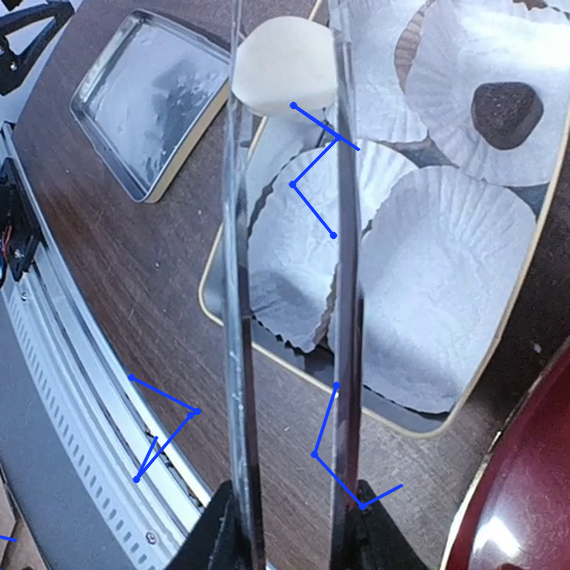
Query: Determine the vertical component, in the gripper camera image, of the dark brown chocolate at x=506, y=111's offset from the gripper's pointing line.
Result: Up 95 millimeters.
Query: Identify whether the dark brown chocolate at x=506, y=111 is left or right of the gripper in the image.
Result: Right.
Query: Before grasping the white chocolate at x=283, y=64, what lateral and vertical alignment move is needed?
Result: Left 3 millimeters, up 100 millimeters.
